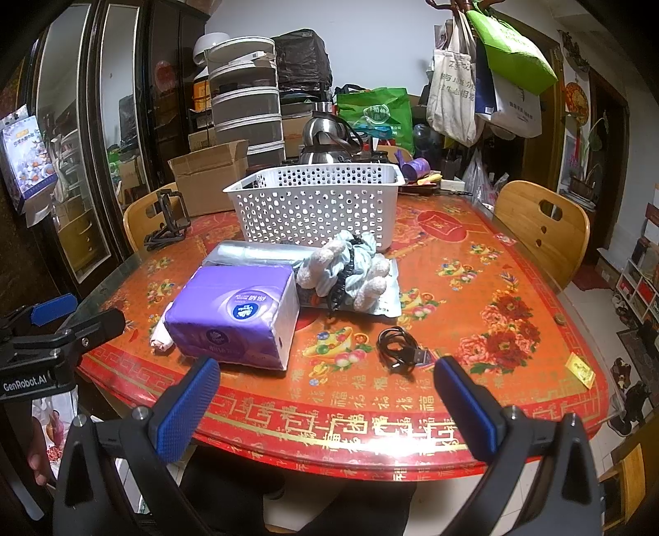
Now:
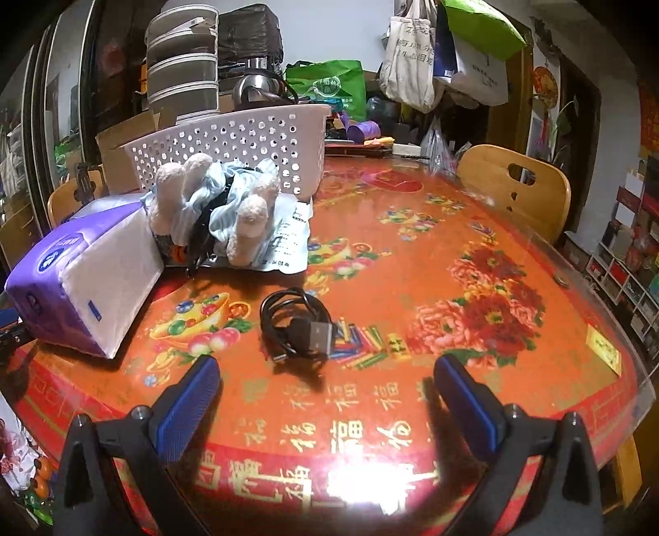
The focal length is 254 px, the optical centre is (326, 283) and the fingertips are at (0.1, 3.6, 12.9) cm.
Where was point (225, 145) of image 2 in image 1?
[326, 208]
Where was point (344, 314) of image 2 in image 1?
[421, 341]
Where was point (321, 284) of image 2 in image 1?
[406, 322]
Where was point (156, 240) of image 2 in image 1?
[298, 290]
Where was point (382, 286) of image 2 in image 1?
[441, 325]
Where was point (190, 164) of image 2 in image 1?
[334, 249]
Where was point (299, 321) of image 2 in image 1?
[408, 348]
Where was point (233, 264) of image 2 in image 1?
[356, 310]
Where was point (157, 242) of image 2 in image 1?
[298, 291]
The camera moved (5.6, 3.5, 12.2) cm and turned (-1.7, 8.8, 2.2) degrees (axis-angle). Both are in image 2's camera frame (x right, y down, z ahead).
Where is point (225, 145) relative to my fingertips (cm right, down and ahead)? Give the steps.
In image 1: (326, 208)
Lens distortion: too large to triangulate
Depth ≈ 24.7 cm
Right of the camera ≈ -11.8 cm
Down from the camera ≈ -16.0 cm
Offset = (right, down, depth) - fingertips = (-11.8, -16.0, 24.7) - (0.1, 3.6, 12.9) = (-11.9, -19.6, 11.8) cm
Between the fingers? no
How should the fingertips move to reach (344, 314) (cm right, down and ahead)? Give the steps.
In image 1: (421, 341)
Lens distortion: too large to triangulate
Depth ≈ 15.7 cm
Right of the camera = (x - centre x) · depth / focal length = (344 - 326) · 15.7 / 254 = 1.1 cm
Down from the camera = (y - centre y) · depth / focal length = (314 - 283) · 15.7 / 254 = 1.9 cm
Offset = (right, down, depth) - fingertips = (1.1, 1.9, 15.7) - (0.1, 3.6, 12.9) = (1.0, -1.7, 2.8) cm
Between the fingers? no
